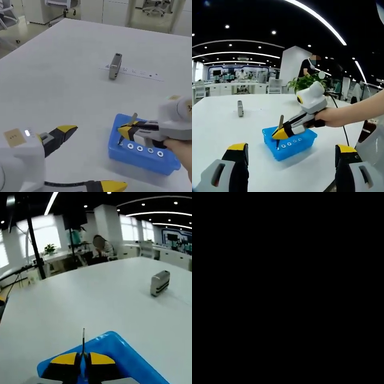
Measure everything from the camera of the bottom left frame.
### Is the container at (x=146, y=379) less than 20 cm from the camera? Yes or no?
yes

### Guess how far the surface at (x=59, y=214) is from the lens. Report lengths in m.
about 3.486 m

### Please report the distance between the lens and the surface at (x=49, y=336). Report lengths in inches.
about 8.0 in

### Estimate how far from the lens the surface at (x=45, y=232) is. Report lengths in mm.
about 3497 mm

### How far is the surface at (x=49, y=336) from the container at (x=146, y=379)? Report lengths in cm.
about 20.7 cm

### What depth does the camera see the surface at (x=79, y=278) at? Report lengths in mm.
about 526 mm

